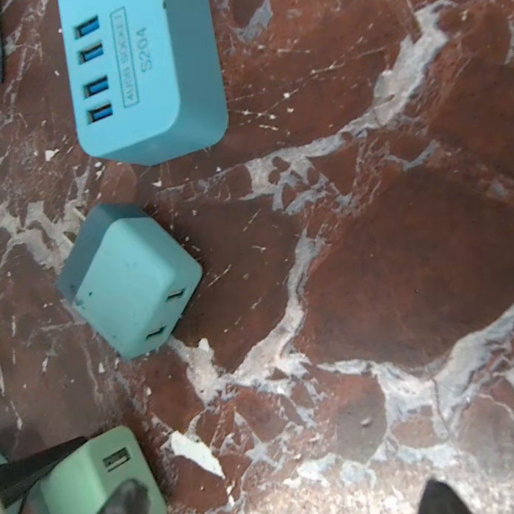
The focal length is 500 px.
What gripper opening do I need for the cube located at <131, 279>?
Roughly 5.0 centimetres.

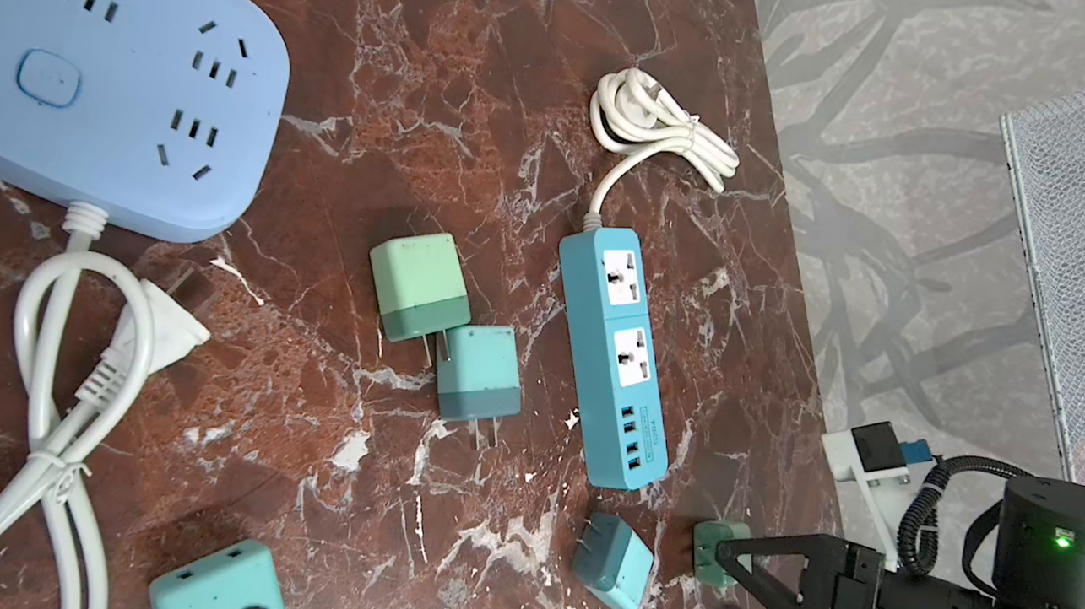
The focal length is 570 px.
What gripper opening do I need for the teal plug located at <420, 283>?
Roughly 4.4 centimetres.

